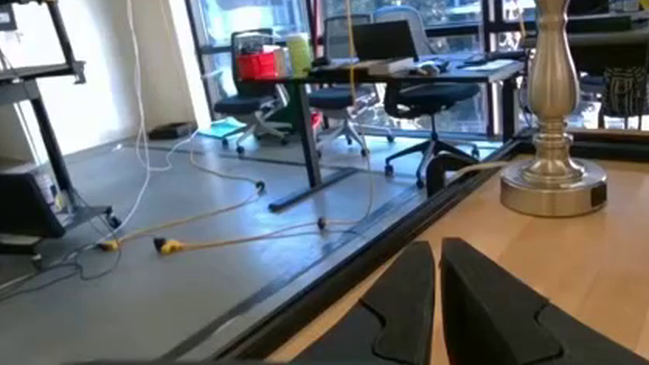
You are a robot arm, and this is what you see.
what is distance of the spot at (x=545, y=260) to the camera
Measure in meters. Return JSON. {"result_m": 0.46}
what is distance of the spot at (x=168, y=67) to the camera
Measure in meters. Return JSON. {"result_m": 5.29}
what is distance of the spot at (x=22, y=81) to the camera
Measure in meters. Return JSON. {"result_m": 2.88}
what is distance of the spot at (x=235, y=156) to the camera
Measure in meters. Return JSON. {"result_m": 4.76}
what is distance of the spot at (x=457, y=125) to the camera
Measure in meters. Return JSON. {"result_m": 3.82}
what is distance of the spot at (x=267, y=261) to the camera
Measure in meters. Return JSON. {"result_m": 2.62}
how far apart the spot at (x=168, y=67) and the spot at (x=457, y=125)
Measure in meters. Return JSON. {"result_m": 3.06}
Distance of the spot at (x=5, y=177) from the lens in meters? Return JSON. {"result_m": 2.77}
